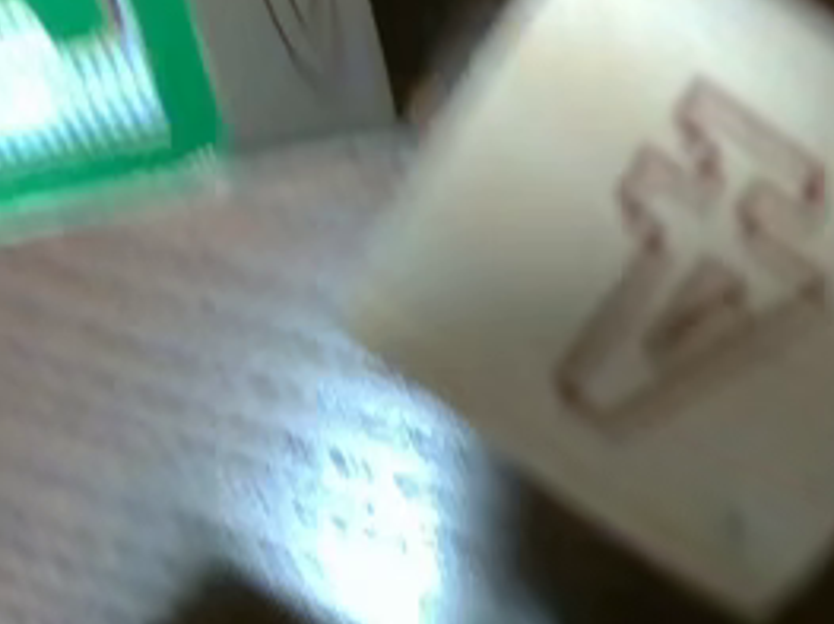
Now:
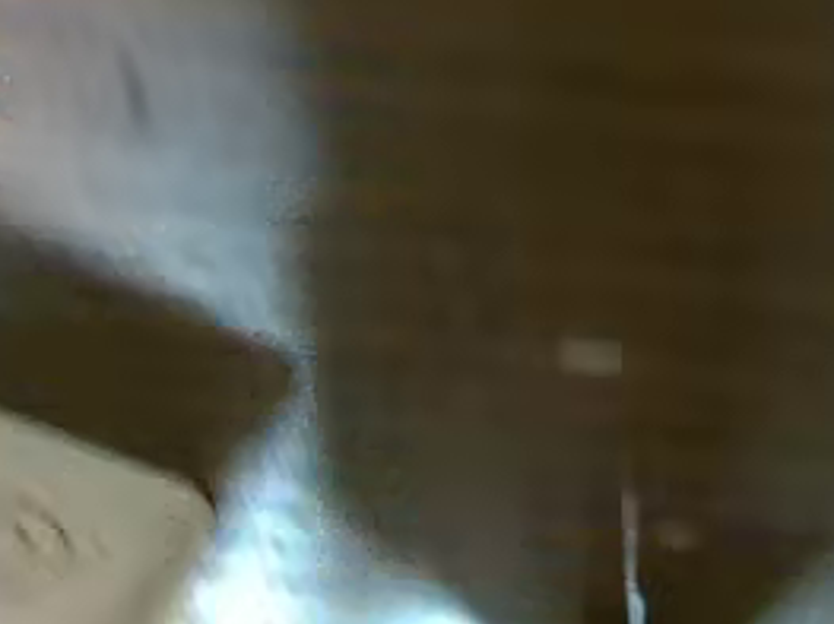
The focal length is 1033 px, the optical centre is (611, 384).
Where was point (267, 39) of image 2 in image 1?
[525, 512]
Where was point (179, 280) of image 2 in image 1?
out of view
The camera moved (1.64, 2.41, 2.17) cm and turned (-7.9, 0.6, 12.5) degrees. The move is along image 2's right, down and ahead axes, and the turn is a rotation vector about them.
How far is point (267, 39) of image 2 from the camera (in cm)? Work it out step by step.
Same point in image 1: (525, 512)
Lens distortion: small
Corrected for the turn = (525, 512) rotated by (7.9, -0.6, -12.5) degrees = (529, 387)
Shift in y = 387 - 39 = 348 px
Pixels from centre = 387 - 384 = 3 px
Depth = (focal length * move down - pixels from centre * move ahead) / shift = (1033 * 2.41 - 3 * 2.17) / 348 = (2489.53 - 6.51) / 348 = 2483.02 / 348 = 7.1 cm
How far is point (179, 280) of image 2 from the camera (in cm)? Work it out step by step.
Same point in image 1: out of view, so can't triangulate
Depth by eye ~ 7.8 cm
